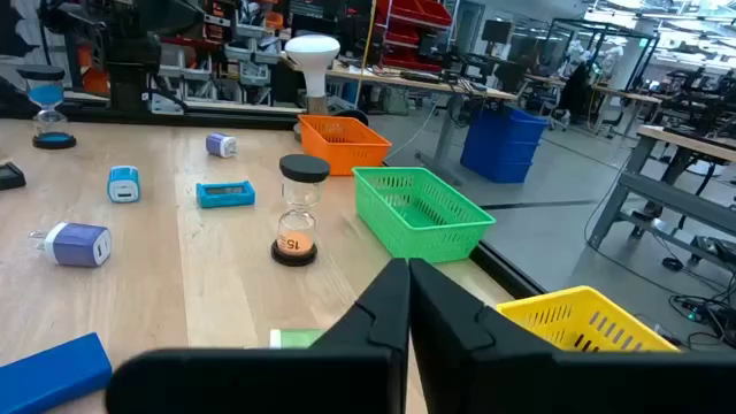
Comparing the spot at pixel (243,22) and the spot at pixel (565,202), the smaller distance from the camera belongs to the spot at pixel (243,22).
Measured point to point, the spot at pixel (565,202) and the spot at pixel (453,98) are 1.40m apart.
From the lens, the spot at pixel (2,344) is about 0.24m away.
